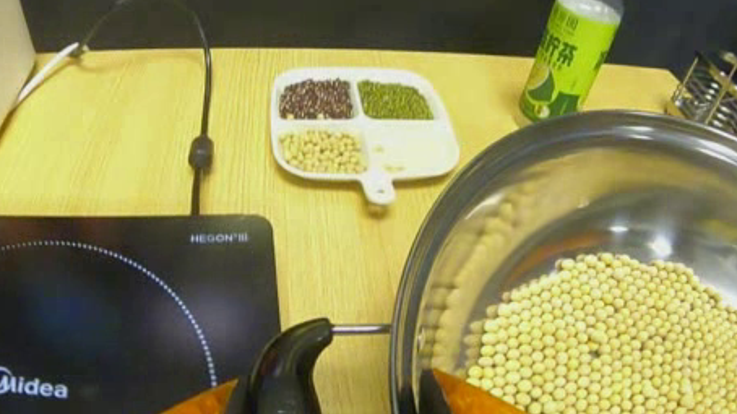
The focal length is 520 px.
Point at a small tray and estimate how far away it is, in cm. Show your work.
Position in the image: (409, 143)
Opposite edges: (270, 136), (455, 136)
Span in the image = 455 - 270 = 185 px
True span: about 15.3 cm
Depth = focal length * true span / span in the image = 520 * 15.3 / 185 = 43.0 cm
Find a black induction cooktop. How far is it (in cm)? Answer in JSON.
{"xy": [41, 327], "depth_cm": 21.3}
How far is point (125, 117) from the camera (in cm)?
42.7
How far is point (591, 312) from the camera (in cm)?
21.0
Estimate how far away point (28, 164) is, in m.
0.37
